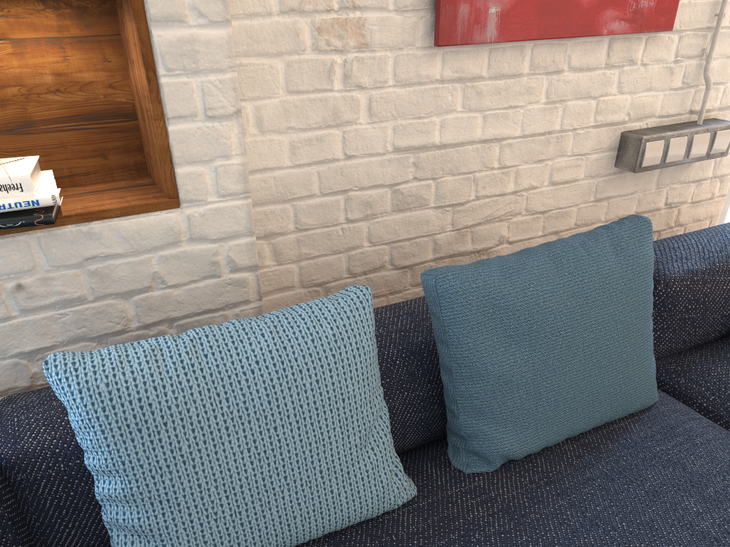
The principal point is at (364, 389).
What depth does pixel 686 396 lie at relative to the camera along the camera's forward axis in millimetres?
1532

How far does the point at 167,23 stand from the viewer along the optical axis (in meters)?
1.00

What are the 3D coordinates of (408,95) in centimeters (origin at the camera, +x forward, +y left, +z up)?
(144, -10, 68)

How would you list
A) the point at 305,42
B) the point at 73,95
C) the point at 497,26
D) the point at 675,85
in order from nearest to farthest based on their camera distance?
1. the point at 73,95
2. the point at 305,42
3. the point at 497,26
4. the point at 675,85

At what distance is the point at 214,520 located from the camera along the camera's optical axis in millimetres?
955

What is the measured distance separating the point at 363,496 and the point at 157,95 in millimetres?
764

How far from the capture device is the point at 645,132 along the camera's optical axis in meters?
1.79

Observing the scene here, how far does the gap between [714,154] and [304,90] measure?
52.9 inches

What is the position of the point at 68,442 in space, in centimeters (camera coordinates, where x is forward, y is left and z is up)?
(100, 48, -9)

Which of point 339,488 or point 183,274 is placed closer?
point 339,488

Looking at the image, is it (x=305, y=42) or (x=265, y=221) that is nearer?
(x=305, y=42)

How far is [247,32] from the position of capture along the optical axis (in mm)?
1220

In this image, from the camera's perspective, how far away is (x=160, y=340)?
95cm

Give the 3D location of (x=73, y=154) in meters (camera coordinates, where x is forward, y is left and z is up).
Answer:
(1.18, 0.56, 0.45)

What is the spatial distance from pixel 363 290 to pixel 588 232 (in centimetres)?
52

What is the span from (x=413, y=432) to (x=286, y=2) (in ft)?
2.94

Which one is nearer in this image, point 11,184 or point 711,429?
point 11,184

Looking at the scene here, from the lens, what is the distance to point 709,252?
1627mm

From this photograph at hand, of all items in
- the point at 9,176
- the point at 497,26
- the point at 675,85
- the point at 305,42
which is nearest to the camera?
the point at 9,176

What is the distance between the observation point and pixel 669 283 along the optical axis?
5.00 feet

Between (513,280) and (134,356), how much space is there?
0.67 meters

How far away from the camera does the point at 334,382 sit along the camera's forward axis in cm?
100

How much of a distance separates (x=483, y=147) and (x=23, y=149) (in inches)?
41.7
